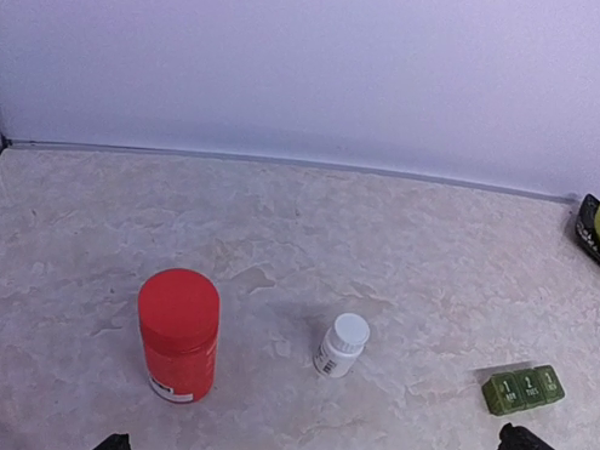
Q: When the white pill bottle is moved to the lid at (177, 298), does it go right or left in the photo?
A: Left.
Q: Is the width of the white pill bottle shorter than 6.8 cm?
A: Yes.
